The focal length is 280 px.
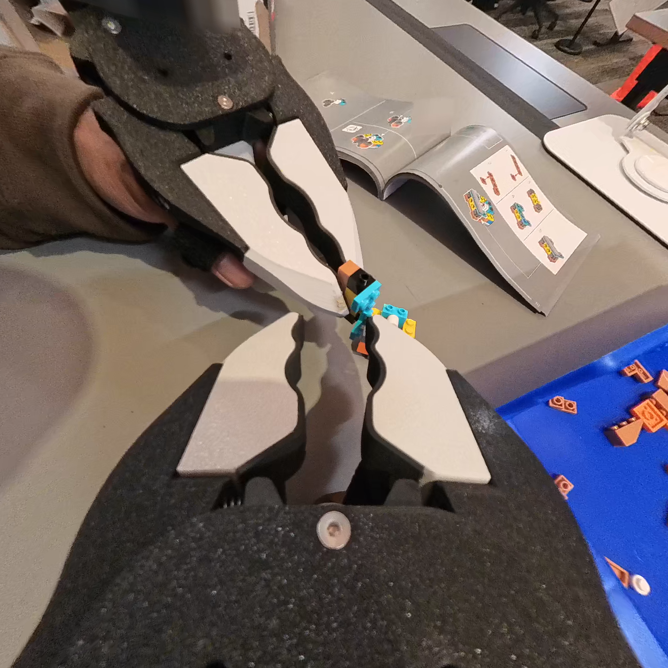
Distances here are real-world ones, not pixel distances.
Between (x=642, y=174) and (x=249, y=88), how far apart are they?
1.369ft

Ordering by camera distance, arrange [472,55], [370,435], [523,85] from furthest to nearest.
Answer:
1. [472,55]
2. [523,85]
3. [370,435]

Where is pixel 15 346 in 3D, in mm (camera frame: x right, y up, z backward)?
(-194, -7, -170)

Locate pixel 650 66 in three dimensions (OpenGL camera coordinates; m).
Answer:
(1.185, 1.001, -1.051)

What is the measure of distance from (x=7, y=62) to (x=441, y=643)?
11.26 inches

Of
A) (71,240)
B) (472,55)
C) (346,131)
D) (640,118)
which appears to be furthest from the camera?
(472,55)

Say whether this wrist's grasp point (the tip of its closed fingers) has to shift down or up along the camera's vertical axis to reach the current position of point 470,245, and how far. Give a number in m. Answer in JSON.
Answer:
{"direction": "up", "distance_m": 0.069}

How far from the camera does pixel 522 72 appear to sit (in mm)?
402

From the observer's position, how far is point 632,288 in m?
0.244

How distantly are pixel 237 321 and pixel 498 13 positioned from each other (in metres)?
4.338

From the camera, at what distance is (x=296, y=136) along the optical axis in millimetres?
135

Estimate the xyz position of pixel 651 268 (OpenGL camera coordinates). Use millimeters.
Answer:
(291, 60, -257)

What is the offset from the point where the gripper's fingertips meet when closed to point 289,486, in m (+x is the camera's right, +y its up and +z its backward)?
(-0.024, -0.092, -0.009)

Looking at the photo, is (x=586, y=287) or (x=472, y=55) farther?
(x=472, y=55)

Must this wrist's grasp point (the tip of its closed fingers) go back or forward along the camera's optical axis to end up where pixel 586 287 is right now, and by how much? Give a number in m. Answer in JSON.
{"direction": "forward", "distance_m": 0.094}

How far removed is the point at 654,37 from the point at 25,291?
1.822 meters

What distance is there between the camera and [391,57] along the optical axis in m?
0.383

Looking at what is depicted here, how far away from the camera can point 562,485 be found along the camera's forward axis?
164 mm

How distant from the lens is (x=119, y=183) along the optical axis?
142 mm

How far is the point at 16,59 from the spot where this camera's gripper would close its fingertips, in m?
0.222

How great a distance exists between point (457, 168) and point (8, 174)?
30.1cm

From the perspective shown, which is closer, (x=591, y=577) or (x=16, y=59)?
(x=591, y=577)

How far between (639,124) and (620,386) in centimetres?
33.9

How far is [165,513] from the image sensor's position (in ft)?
0.180

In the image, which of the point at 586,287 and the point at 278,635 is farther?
the point at 586,287

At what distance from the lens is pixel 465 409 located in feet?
0.261

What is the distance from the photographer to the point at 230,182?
118 mm
